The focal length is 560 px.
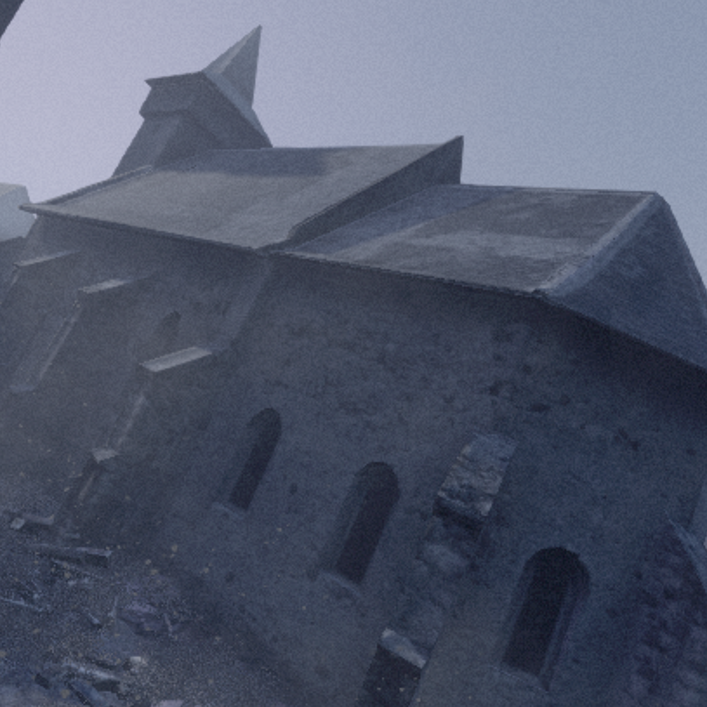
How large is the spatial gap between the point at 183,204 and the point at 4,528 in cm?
1045

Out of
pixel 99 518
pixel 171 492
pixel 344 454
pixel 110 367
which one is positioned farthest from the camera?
pixel 110 367

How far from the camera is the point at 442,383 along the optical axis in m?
9.03

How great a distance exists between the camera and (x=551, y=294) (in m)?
8.33

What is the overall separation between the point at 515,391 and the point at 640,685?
432 cm

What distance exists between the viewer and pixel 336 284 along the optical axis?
11.3 m

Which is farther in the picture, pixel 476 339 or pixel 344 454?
pixel 344 454

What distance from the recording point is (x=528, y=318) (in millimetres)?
8610

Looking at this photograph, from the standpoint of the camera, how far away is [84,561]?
10.1 metres

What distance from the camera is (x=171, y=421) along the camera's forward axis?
11.2 metres

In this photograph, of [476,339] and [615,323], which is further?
[476,339]

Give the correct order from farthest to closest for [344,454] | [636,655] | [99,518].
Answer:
[99,518]
[344,454]
[636,655]

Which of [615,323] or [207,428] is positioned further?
[207,428]

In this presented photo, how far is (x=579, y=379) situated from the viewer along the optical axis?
8.45 m

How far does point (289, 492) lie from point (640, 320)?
6567 mm

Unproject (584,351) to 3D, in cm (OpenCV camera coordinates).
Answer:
(359, -3, 852)

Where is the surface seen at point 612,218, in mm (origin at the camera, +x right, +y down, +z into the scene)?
(5230, -2730, 11089)

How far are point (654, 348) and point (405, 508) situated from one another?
4.34 meters

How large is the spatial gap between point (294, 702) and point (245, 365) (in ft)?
20.5

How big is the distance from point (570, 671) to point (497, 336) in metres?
4.98

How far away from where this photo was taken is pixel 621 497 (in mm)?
8213

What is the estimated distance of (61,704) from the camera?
662 centimetres

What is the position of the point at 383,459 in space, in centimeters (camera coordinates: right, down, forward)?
(50, 174, 911)
